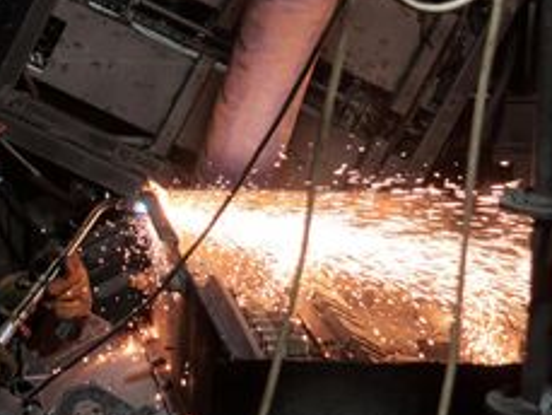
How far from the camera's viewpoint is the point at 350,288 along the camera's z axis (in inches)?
189

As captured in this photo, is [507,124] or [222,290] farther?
[507,124]

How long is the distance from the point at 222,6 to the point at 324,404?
4.36 metres

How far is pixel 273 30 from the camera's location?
6.61 metres

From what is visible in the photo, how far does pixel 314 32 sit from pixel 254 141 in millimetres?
652

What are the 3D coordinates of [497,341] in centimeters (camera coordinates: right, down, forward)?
(67, 41, 456)

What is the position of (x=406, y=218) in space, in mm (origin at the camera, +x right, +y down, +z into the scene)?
(593, 49, 6823)

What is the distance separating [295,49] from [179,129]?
1069mm

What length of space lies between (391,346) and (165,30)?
3.66 metres

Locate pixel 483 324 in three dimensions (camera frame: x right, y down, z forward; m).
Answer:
(0.65, 0.37, 4.71)

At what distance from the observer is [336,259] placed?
548 cm

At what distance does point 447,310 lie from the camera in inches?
185

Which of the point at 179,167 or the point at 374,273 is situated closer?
the point at 374,273

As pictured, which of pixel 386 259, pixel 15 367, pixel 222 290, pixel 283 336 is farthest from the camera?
pixel 386 259

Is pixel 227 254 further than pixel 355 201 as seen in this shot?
No

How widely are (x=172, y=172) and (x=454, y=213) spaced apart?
146cm

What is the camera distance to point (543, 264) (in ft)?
8.25

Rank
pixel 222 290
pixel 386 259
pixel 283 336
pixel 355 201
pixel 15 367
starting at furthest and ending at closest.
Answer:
pixel 355 201 > pixel 386 259 > pixel 15 367 > pixel 222 290 > pixel 283 336

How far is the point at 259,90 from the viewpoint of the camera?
6.82 metres

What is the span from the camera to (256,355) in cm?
329

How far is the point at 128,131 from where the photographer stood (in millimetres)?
7682

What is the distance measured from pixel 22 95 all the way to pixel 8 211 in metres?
0.79

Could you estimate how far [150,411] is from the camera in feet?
13.2
